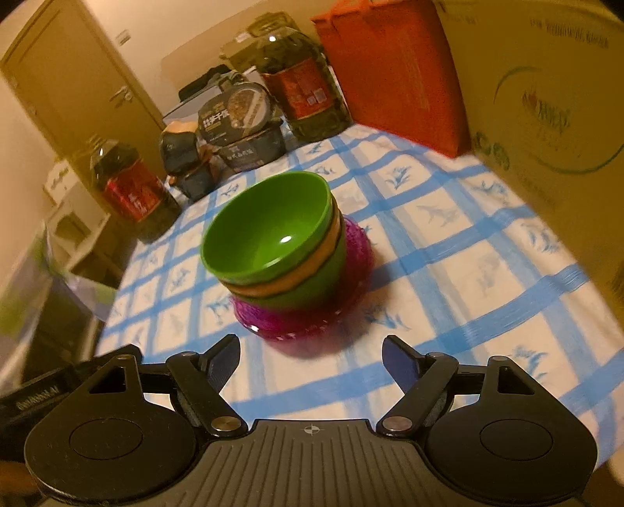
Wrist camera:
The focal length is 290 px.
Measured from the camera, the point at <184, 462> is 42 mm away.
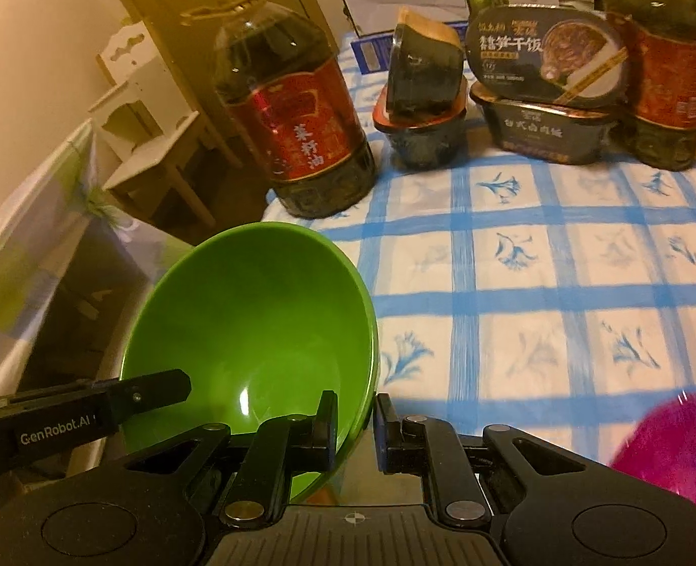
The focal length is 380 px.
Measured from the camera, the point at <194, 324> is 193 mm away.
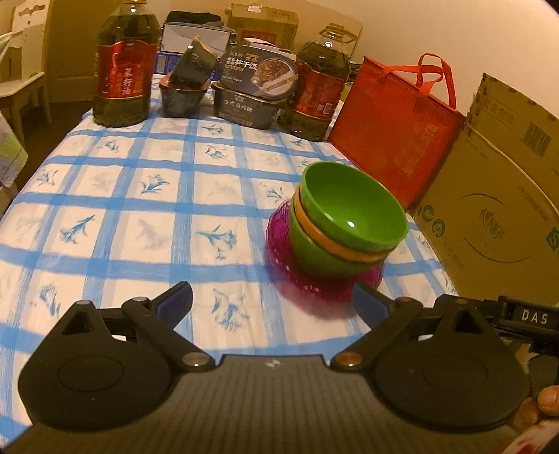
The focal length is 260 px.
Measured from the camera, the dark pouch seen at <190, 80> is 544 mm away.
